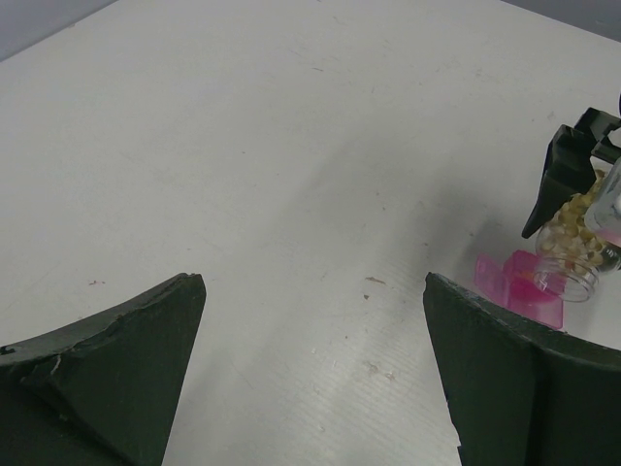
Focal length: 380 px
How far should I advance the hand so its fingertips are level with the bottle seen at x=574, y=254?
0.071 m
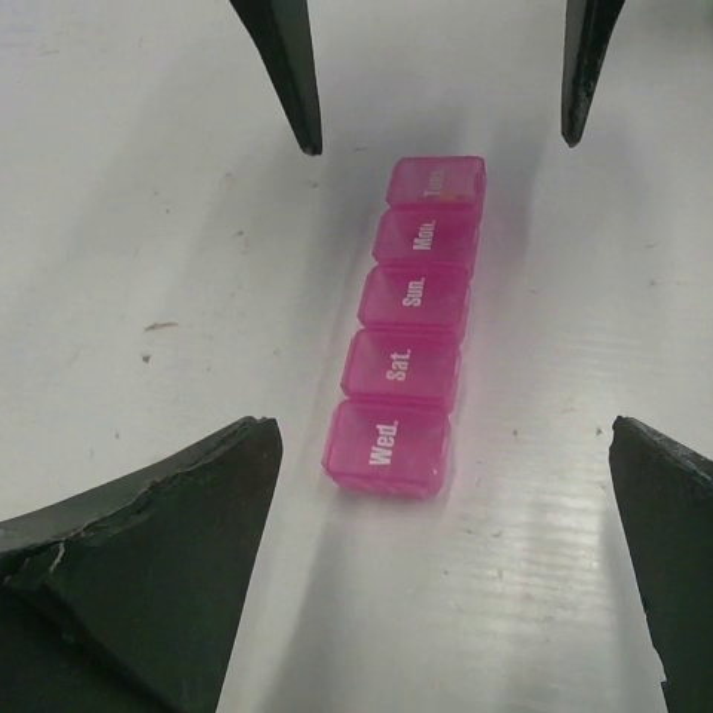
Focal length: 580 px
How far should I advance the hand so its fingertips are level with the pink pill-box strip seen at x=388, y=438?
0.020 m
